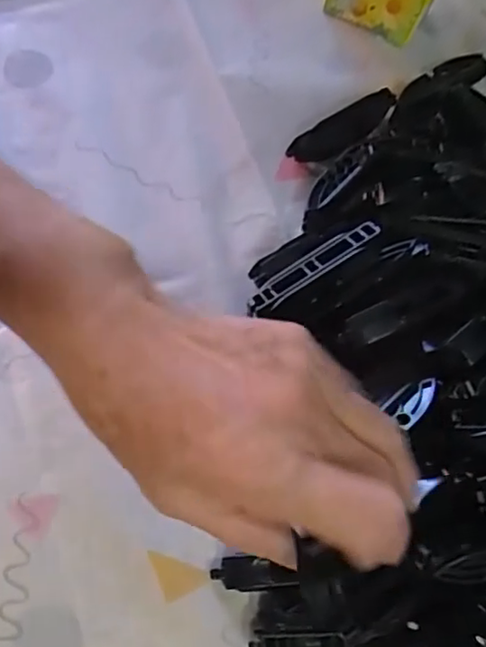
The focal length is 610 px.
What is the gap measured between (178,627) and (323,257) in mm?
203

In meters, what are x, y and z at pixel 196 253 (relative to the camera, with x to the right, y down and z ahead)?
(-0.029, -0.040, 0.367)

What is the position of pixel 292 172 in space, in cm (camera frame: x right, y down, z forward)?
(2.9, -9.2, 40.2)

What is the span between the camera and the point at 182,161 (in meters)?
0.394

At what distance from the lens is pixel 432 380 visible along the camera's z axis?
1.036ft

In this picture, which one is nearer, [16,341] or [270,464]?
[270,464]

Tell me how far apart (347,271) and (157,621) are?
0.203 meters

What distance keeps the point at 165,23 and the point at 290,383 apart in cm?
32.8

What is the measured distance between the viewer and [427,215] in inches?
13.58

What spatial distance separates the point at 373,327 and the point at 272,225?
10.6 centimetres

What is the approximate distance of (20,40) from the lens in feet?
1.341

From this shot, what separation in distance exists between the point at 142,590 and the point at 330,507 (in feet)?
0.484

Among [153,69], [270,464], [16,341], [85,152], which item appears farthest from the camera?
[153,69]

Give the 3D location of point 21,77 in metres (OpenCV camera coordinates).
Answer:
(-0.144, -0.156, 0.396)

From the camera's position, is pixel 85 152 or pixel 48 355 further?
pixel 85 152

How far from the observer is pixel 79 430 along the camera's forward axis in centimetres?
30.9

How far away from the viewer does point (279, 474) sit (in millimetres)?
184

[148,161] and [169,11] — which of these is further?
[169,11]

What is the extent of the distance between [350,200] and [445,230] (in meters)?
0.054

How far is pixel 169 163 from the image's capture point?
1.286ft

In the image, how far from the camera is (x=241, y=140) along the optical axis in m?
0.405

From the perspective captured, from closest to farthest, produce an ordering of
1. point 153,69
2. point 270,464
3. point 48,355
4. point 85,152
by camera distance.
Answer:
1. point 270,464
2. point 48,355
3. point 85,152
4. point 153,69

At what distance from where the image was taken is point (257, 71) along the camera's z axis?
0.427 metres
